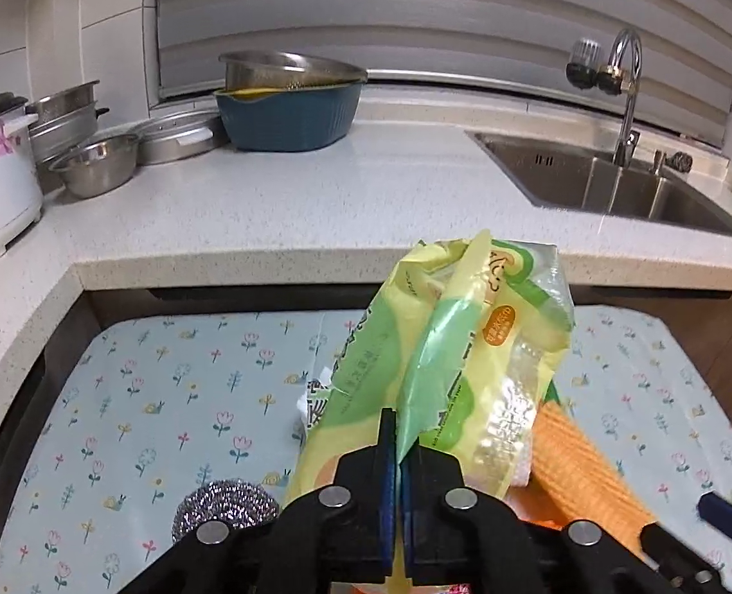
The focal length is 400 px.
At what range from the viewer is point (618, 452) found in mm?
252

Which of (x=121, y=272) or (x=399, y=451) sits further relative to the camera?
(x=121, y=272)

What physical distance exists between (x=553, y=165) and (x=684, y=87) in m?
0.58

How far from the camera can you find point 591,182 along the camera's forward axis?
810mm

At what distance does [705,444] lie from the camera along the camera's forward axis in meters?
0.24

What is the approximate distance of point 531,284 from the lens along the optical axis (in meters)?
0.16

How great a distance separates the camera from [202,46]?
742 millimetres

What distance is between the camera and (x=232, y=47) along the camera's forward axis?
75.3cm

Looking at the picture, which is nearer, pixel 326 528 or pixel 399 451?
pixel 326 528

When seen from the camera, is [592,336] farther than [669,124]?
No

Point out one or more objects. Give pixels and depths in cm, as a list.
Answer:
- steel scourer (225, 510): 19.3 cm
- sink (610, 182): 78.8 cm
- blue basin (289, 112): 57.3 cm
- yellow-green plastic wrapper (450, 349): 12.6 cm

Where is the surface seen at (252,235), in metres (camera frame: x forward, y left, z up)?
(0.392, 0.117, 0.064)

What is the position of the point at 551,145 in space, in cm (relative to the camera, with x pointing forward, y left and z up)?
(79.6, -41.9, 35.7)

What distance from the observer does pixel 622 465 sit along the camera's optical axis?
0.24 metres

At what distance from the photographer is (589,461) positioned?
0.21 meters

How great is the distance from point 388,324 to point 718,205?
0.94 m

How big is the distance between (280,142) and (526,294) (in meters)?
0.56

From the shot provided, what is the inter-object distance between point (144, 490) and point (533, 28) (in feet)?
3.51
